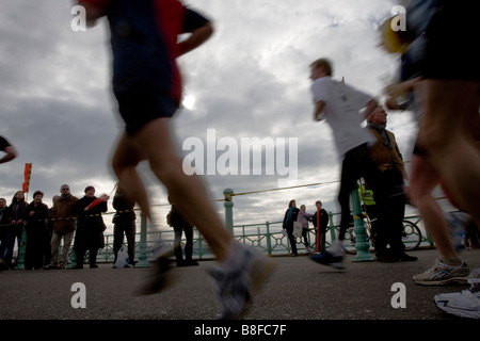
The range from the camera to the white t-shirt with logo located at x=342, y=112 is 3.64 metres.
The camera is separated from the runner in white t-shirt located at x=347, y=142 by 3.58 metres.
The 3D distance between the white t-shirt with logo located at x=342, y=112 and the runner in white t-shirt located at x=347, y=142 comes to 0.27 metres.
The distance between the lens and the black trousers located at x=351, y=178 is 3.60 metres.
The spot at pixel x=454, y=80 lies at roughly 1.74 metres from the camera.
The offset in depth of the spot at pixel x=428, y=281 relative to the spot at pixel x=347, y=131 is -0.99 metres.
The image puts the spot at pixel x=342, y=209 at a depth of 3.64 metres.
